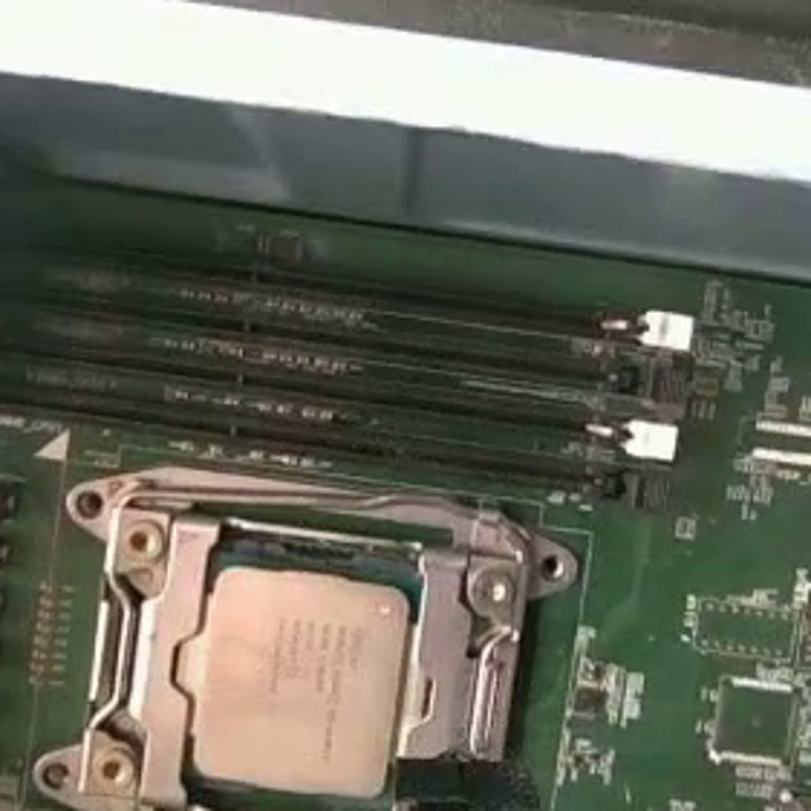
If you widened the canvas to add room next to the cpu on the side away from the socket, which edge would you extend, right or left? right
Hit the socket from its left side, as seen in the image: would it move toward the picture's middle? yes
